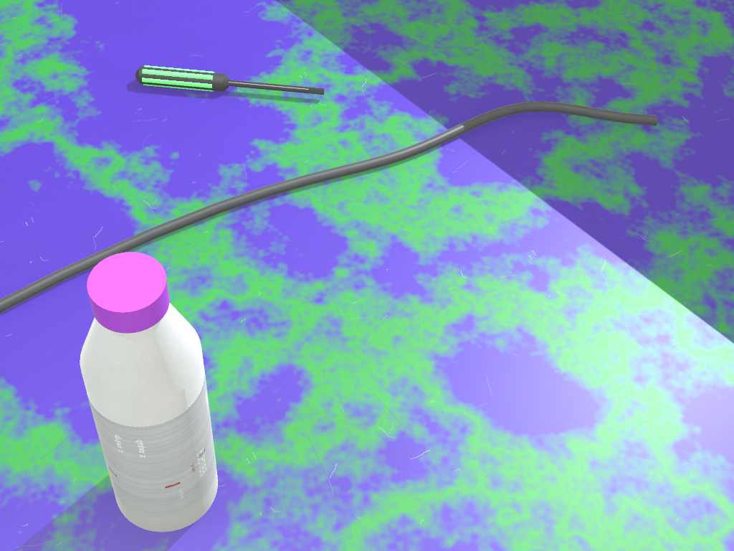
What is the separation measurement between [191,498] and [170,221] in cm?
19.3

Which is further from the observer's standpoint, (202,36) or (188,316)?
(202,36)

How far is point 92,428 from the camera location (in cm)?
56.2

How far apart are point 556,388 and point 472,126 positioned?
0.662 ft

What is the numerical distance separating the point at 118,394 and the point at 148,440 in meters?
0.03

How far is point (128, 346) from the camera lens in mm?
429

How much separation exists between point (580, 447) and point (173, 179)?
0.29 metres

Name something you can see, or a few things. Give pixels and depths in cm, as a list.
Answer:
- screwdriver (206, 80): 72.2 cm

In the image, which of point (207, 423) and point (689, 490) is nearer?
point (207, 423)

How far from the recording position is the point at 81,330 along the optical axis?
60.1 centimetres

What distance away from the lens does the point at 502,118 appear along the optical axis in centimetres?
72.6

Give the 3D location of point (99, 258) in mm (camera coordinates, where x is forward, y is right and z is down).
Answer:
(627, -152, -10)

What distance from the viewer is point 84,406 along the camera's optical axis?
0.57 meters

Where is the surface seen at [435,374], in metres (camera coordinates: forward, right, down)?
(0.592, 0.037, 0.053)

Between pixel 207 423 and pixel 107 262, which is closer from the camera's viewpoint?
pixel 107 262

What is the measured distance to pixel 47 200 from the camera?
0.66 metres

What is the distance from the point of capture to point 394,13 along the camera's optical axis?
79.3 cm

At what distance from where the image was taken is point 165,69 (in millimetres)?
725
